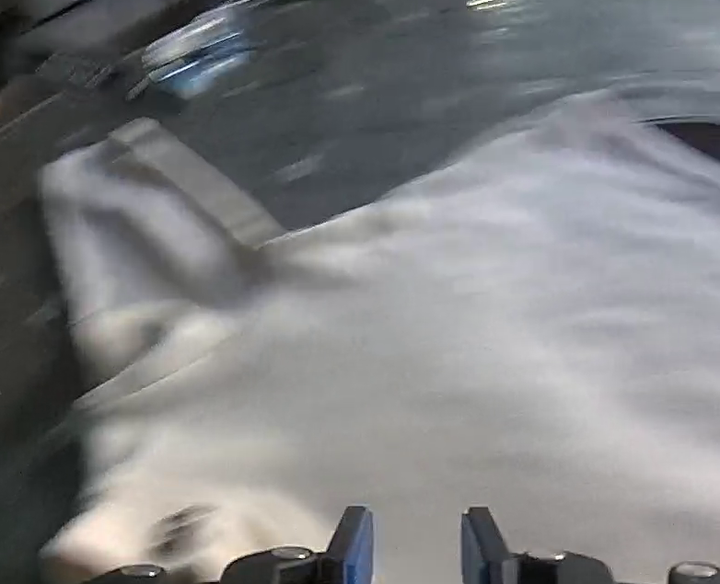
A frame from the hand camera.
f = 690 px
At which pixel can you see the garment, and how far away, in centimeters? column 507, row 348, 25.0 cm
Depth to point column 98, row 56, please. Use centimeters. Reply in plain English. Somewhere near 27.5 cm.
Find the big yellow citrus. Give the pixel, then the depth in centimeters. I don't see any big yellow citrus in this image.
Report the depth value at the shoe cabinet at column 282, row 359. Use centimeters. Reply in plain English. The camera can't see the shoe cabinet from here.
